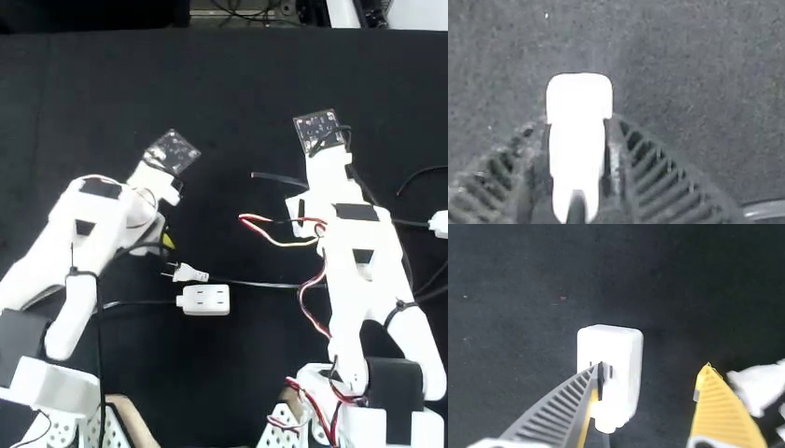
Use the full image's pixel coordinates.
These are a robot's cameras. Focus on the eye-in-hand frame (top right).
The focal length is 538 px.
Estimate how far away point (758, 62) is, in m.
0.170
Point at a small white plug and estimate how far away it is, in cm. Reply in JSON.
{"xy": [577, 114], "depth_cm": 12.8}
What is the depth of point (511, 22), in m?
0.161
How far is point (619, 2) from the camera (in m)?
0.165
